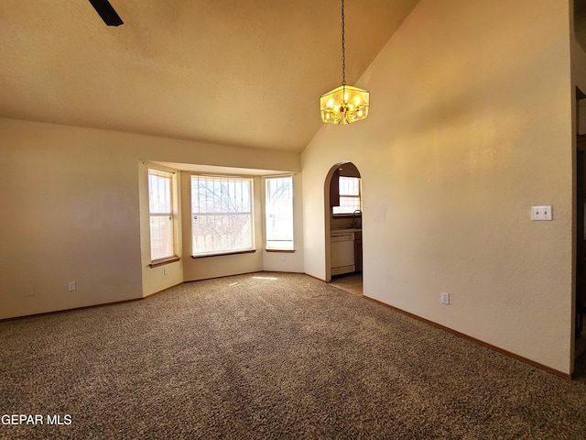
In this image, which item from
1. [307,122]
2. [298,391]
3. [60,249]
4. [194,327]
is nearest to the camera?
[298,391]

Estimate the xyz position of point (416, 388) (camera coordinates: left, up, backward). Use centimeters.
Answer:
(-86, -118, -184)

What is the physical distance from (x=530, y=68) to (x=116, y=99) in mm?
4211

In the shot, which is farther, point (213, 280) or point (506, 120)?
point (213, 280)

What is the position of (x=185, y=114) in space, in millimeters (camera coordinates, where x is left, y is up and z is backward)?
(1511, 1486, -3689)

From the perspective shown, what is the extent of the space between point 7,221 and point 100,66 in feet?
7.28

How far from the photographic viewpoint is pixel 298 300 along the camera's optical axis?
12.3 feet

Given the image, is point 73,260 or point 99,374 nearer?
point 99,374

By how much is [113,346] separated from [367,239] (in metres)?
3.15

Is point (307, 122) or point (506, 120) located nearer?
point (506, 120)

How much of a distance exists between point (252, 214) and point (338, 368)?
3829 millimetres

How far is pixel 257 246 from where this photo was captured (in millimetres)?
5535

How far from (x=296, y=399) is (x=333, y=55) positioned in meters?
3.66

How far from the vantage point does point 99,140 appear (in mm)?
3635

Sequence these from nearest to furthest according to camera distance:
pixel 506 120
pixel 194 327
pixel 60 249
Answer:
pixel 506 120 < pixel 194 327 < pixel 60 249

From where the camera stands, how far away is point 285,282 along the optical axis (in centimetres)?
467

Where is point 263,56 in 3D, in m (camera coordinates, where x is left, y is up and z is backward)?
(0.35, 1.94, -3.12)

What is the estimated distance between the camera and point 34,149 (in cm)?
332

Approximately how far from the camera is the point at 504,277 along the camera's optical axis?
223 cm

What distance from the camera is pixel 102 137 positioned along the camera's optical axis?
3650 millimetres

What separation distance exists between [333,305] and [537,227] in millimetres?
2285

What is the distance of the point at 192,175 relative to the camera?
4855mm

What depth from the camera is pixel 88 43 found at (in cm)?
259
